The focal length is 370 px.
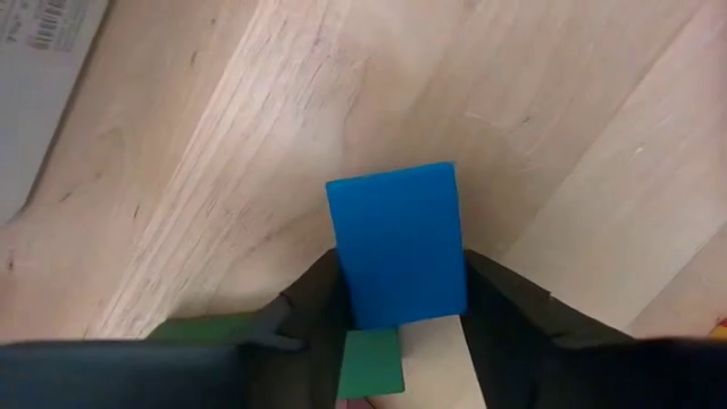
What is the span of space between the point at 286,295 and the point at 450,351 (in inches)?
2.34

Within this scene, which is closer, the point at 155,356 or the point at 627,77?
the point at 155,356

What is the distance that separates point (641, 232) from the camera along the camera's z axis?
0.098 metres

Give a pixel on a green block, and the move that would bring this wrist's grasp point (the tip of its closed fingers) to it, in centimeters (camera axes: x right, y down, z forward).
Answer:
(368,364), offset (-1.0, 2.3, -1.1)

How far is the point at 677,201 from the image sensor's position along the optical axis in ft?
0.314

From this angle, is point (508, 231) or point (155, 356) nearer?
point (155, 356)

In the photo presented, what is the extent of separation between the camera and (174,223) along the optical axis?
0.101m

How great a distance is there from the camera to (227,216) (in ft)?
0.330

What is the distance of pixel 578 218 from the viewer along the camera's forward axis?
0.321 ft

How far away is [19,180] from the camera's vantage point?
95 millimetres

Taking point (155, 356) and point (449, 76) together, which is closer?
point (155, 356)

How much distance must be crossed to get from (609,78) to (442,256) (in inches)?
2.37

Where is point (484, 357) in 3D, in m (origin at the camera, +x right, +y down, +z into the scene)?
(0.027, 0.034, 0.084)

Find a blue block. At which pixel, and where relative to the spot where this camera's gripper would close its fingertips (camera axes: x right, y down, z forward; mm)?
[398,245], offset (-3, -11, -28)

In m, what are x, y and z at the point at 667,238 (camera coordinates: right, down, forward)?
(0.081, 0.008, 0.098)

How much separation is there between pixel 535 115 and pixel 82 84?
115mm

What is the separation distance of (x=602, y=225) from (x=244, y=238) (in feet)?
0.319

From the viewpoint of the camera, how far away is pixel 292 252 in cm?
10.3

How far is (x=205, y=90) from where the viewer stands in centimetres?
9.2
